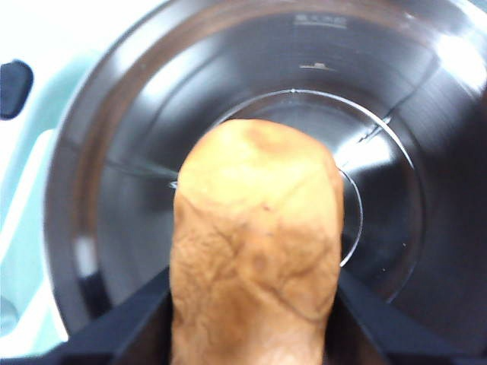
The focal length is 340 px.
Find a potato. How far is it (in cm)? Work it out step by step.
Pixel: (259, 197)
Edge pixels: (172, 240), (340, 247)
Span in the image = sqrt((340 - 172)**2 + (247 - 240)**2) = 168 px
Actual span ~ 3.9 cm
Depth = focal length * actual span / span in the image = 340 * 3.9 / 168 = 7.9 cm
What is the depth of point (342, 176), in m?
0.158
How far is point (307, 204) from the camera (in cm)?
7.8
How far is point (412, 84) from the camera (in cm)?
13.9
